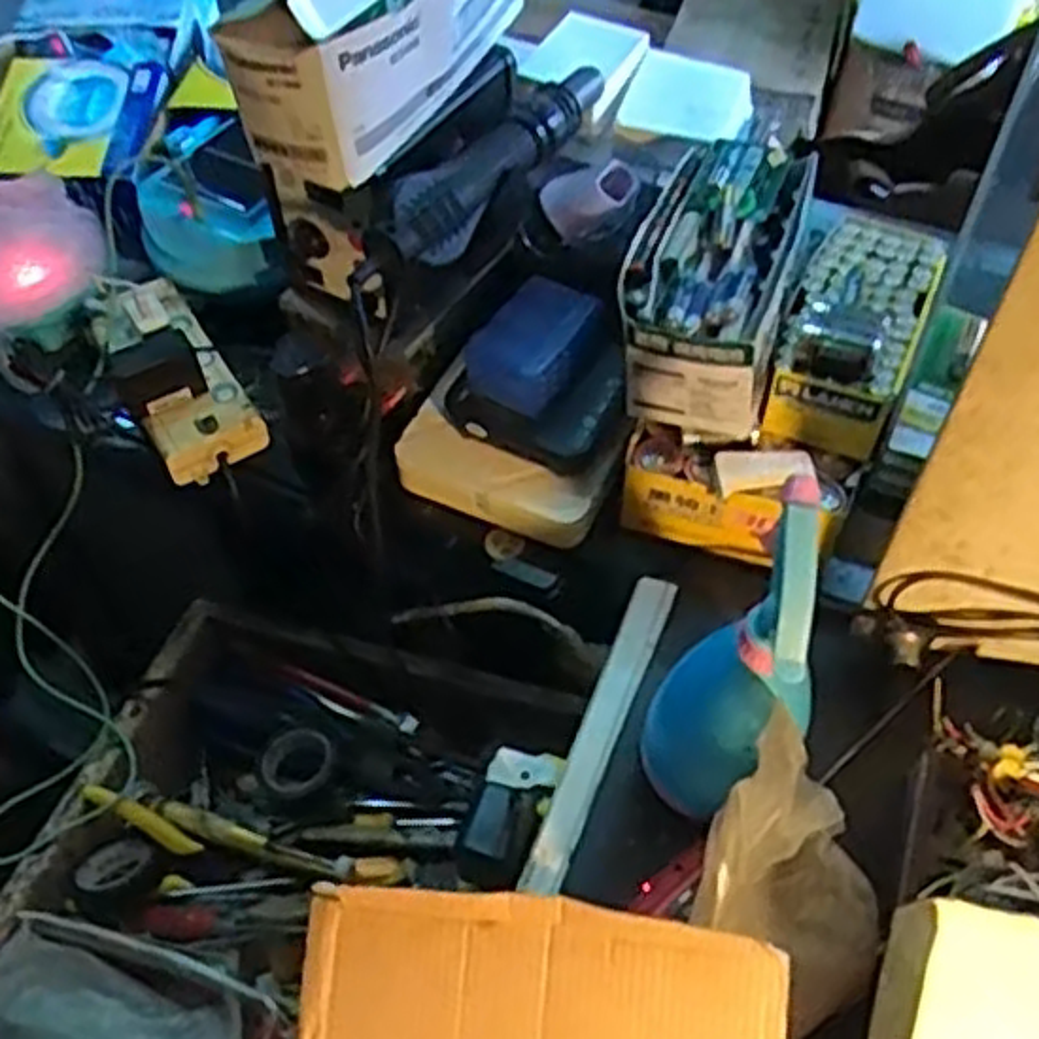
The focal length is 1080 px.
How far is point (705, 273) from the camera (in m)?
0.648
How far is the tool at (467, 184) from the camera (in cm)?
65.2
